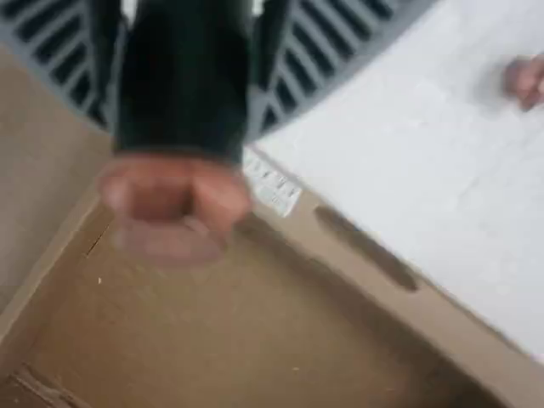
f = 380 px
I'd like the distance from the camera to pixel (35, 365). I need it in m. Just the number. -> 0.251
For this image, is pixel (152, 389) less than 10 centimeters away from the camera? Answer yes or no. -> no
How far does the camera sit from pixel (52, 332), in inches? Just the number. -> 10.3
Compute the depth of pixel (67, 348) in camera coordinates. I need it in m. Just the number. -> 0.257
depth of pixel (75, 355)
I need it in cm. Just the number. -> 25.5
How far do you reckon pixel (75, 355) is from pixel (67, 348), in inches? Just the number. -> 0.3
